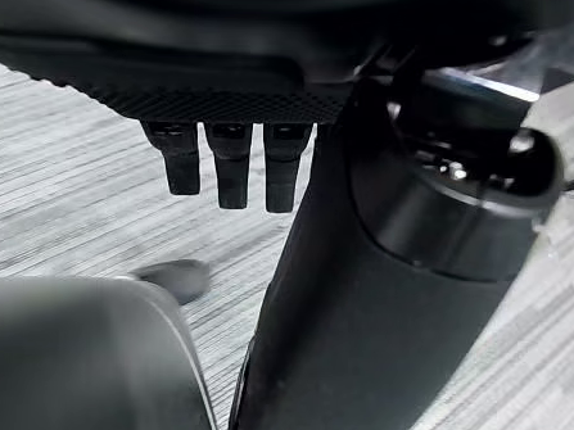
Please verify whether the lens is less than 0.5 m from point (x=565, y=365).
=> no
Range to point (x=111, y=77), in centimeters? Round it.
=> ~6 cm
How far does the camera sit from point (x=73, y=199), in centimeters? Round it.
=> ~53 cm
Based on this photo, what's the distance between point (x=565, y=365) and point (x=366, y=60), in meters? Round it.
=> ~0.97 m
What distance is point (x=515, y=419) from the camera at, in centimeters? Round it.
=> ~74 cm
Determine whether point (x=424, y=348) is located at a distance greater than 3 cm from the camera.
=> yes
